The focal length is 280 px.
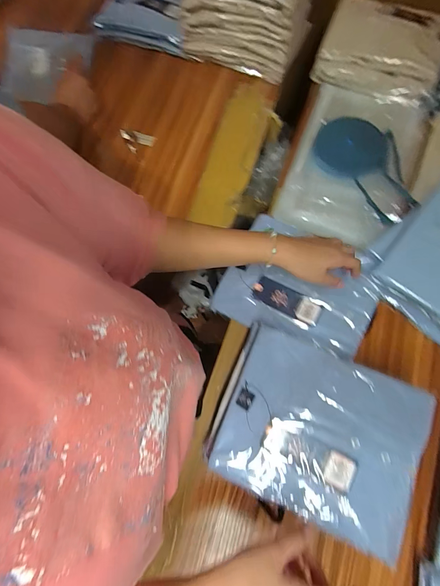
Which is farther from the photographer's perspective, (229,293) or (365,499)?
(229,293)

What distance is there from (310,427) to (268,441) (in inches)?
2.41

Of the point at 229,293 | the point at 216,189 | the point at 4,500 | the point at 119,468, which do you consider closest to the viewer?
the point at 4,500

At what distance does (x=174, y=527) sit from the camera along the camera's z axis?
426 millimetres

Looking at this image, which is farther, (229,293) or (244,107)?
(244,107)

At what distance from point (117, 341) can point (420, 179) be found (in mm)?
677

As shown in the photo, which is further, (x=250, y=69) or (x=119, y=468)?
(x=250, y=69)

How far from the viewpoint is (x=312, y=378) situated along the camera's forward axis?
406mm

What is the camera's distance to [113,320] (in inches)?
7.46

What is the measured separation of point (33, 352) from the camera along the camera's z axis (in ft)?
0.488

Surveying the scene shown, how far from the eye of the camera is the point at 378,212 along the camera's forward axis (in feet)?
1.774

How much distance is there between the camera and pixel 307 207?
568 millimetres

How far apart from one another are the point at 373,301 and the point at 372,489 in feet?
0.895

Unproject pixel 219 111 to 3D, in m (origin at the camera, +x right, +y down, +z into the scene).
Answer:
(0.000, -0.439, 0.687)

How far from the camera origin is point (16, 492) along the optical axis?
15.2cm

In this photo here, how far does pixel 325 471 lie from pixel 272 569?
0.129 m

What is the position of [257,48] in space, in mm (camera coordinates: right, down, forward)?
(84, -552, 638)

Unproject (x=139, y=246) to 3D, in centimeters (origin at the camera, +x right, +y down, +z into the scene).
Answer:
(-9.5, -5.6, 33.6)

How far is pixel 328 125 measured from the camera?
1.957 feet

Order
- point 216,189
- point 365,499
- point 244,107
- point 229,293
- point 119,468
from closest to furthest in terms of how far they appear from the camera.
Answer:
point 119,468
point 365,499
point 229,293
point 216,189
point 244,107

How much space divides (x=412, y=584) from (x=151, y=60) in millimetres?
1165

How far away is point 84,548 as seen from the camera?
0.174 meters

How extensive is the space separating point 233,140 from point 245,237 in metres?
0.360
